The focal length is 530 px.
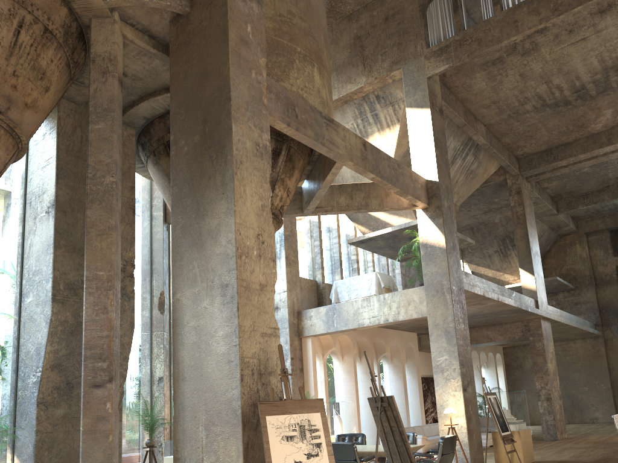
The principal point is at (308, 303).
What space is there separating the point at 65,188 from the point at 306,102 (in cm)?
399

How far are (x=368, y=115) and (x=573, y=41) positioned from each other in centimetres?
499

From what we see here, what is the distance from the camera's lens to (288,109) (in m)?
8.21

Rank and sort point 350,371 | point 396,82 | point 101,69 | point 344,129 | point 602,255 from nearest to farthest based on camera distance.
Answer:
point 101,69
point 344,129
point 396,82
point 350,371
point 602,255

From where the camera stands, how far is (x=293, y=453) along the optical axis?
4.96 metres

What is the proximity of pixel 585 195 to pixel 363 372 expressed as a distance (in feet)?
41.8

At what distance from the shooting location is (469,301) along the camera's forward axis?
43.9 ft

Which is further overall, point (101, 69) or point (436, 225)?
point (436, 225)

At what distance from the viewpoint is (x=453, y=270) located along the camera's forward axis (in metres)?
11.6

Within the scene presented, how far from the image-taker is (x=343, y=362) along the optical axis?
1580 cm

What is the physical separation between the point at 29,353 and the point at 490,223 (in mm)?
19733

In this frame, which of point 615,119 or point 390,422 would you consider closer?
point 390,422

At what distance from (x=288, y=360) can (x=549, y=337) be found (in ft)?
30.1

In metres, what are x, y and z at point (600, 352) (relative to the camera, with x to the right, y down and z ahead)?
(13.20, 2.26, 24.00)

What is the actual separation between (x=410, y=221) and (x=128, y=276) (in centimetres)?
887

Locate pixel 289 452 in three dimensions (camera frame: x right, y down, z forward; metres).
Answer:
(-0.18, 1.40, 4.95)

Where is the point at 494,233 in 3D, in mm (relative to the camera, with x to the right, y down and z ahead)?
(8107, -3041, 23169)

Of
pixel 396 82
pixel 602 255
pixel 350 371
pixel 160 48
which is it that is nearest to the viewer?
pixel 160 48

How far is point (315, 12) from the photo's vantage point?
9545mm

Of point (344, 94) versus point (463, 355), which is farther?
point (344, 94)

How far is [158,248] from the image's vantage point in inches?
456

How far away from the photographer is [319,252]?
15.6 m

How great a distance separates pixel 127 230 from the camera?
867 centimetres
